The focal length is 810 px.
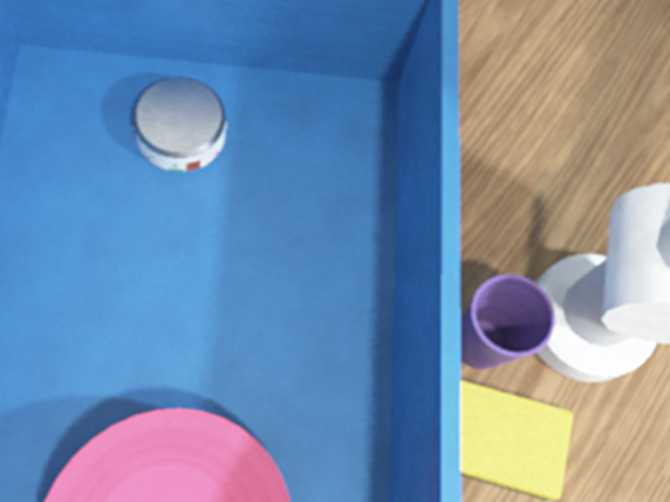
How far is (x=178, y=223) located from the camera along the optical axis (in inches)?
28.80

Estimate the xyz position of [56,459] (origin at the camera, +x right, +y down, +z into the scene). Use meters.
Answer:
(-0.228, 0.171, 0.642)

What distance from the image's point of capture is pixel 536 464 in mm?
674

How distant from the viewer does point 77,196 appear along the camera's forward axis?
728 mm

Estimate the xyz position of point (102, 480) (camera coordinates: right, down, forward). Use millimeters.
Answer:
(-173, 171, 583)

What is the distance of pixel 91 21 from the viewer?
74.1 cm

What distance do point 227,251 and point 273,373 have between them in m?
0.120

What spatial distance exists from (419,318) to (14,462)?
0.348 m

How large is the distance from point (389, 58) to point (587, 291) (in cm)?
28.7

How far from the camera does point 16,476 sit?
2.076 ft

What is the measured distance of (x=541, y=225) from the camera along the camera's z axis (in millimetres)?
784

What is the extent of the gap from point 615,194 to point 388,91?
242mm

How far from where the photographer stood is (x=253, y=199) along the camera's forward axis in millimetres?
750

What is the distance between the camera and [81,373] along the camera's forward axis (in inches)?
26.38

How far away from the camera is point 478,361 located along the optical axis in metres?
0.692

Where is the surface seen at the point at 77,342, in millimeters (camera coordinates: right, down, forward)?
(-222, 79, 679)
